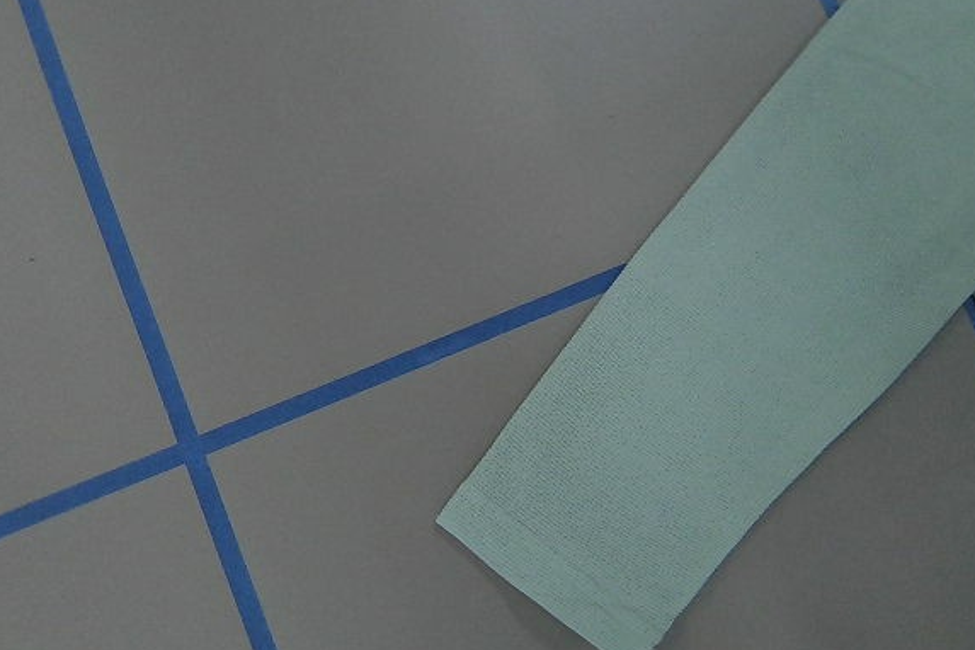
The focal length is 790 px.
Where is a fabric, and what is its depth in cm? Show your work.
Location: (836, 232)
Edges: (698, 180), (913, 358)
Size in the image = √((913 - 698)² + (358 - 180)²) = 279 px
True size ≈ 14.4 cm
Depth = focal length · true size / size in the image = 790 · 14.4 / 279 = 40.8 cm
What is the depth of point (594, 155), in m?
0.412
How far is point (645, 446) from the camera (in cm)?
39.1
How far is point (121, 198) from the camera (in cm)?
38.6
